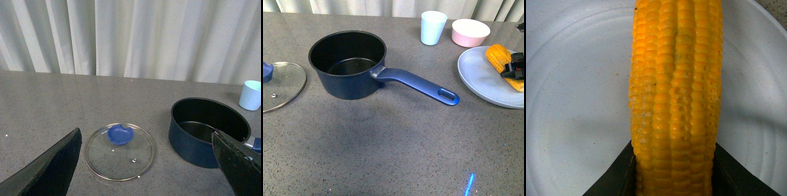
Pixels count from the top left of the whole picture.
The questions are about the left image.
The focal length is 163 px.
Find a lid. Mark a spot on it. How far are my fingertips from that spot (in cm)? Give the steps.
Where the fingertips would meet: at (144, 134), depth ≈ 10.2 cm
Lid: at (120, 150), depth ≈ 38.9 cm
Ahead = object depth - fingertip depth = 38.9 - 10.2 = 28.7 cm
Right of the fingertips ≈ -3.1 cm
Down from the fingertips ≈ 9.8 cm
Straight-line distance = √(ahead² + right² + down²) = √(28.7² + (-3.1)² + 9.8²) = 30.5 cm
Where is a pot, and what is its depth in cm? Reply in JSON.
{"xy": [207, 131], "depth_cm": 44.9}
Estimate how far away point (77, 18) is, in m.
0.611
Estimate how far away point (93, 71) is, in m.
0.762
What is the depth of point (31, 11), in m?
0.627
